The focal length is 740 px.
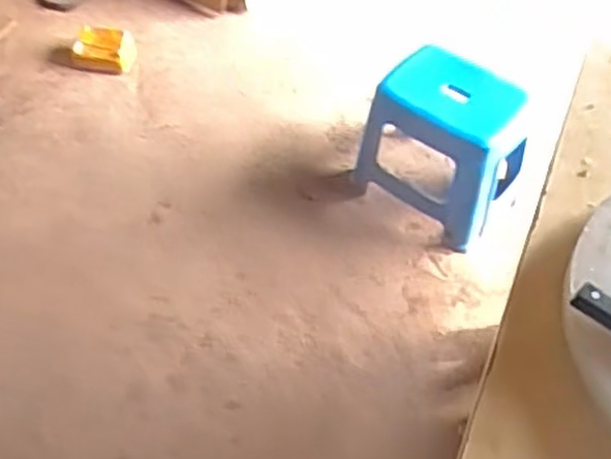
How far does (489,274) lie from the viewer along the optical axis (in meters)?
1.833

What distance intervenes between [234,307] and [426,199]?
531 mm

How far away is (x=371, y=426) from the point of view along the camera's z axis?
151.7 cm

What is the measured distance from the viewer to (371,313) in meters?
1.716

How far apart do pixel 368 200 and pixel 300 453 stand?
68.6cm

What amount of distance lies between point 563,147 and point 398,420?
0.809 metres

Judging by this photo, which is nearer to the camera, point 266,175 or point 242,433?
point 242,433

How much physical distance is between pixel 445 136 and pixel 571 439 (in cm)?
105.7

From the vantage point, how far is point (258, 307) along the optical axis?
1.709 m

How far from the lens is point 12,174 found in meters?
1.974

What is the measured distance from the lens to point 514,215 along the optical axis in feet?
6.043

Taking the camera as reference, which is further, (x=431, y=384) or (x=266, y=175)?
(x=266, y=175)

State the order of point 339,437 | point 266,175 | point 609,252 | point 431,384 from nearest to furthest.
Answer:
1. point 609,252
2. point 339,437
3. point 431,384
4. point 266,175

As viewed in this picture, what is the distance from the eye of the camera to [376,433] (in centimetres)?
150.4

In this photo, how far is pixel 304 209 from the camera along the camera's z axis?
1901 millimetres

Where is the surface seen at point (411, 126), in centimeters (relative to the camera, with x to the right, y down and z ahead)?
(24.0, -23.0, 171.4)

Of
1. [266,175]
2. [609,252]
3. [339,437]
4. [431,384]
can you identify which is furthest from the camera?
[266,175]

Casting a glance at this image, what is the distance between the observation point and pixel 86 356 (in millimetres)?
1657

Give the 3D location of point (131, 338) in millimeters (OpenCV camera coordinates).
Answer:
(-398, 250, 1669)

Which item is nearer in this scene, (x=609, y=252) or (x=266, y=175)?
(x=609, y=252)

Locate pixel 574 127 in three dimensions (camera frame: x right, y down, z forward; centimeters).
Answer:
(32.0, -12.0, 91.0)

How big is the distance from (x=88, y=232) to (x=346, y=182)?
66.9 centimetres

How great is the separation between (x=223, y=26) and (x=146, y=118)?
0.448 meters
